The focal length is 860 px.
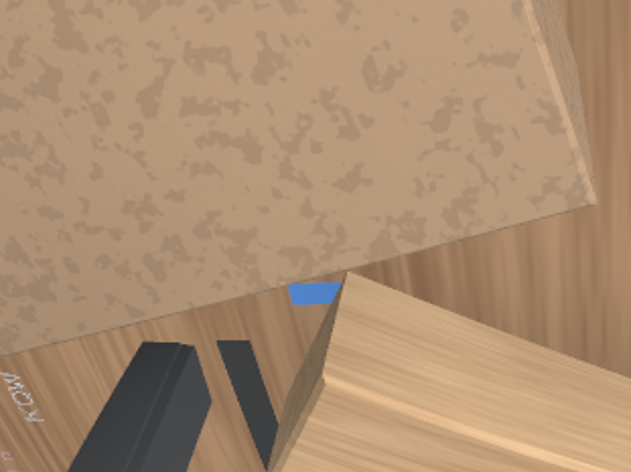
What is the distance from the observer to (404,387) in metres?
0.144

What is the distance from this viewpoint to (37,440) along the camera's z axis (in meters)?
0.217

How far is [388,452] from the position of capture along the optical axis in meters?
0.147

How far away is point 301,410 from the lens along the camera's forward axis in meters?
0.149

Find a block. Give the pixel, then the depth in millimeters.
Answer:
(522,456), 142 millimeters

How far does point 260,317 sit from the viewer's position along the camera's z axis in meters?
0.175
